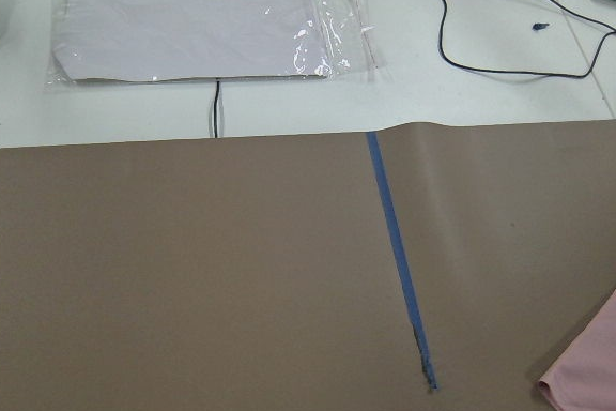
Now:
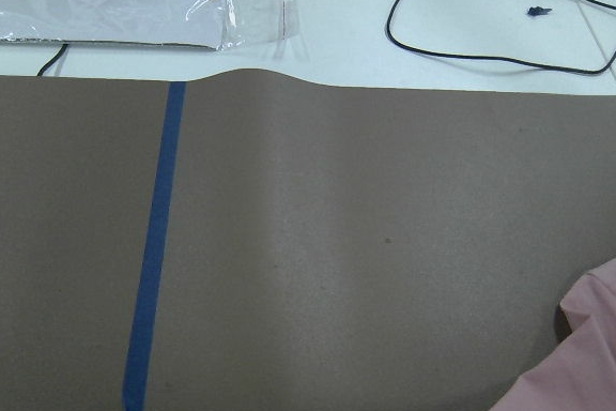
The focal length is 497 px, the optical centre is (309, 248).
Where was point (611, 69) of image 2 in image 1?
[592, 72]
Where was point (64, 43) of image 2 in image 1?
[218, 80]
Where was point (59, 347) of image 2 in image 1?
[373, 300]
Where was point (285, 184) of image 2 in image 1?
[452, 196]
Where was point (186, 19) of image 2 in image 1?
[298, 49]
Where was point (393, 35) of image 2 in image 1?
[445, 55]
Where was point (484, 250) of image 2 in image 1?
[563, 225]
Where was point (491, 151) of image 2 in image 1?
[555, 164]
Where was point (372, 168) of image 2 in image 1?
[496, 181]
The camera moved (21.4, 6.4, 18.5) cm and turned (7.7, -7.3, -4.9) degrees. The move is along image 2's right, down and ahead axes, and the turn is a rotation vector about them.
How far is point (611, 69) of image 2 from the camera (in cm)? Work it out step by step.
In image 1: (592, 72)
Lens distortion: small
Corrected for the turn = (592, 72) rotated by (-7.7, 7.3, 4.9) degrees = (683, 161)
Parallax in y = 161 - 69 = 92 px
Pixels from centre = 161 - 248 = -87 px
Depth = (focal length × move down - pixels from centre × move ahead) / parallax = (497 × 6.4 - (-87) × 18.5) / 92 = (3180.8 - (-1609.5)) / 92 = 4790.3 / 92 = 52.1 cm
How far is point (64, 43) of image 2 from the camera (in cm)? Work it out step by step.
In image 1: (218, 80)
Lens distortion: small
Corrected for the turn = (218, 80) rotated by (-7.7, 7.3, 4.9) degrees = (295, 149)
Parallax in x = 295 - 64 = 231 px
Pixels from centre = 295 - 309 = -14 px
Depth = (focal length × move right - pixels from centre × move ahead) / parallax = (497 × 21.4 - (-14) × 18.5) / 231 = (10635.8 - (-259)) / 231 = 10894.8 / 231 = 47.2 cm
